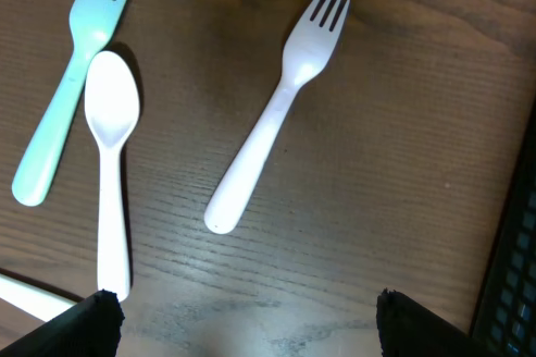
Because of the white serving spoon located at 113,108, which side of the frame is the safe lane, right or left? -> right
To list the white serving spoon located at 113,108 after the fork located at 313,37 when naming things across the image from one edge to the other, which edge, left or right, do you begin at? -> right
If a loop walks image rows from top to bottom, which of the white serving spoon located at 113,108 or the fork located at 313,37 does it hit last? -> the white serving spoon
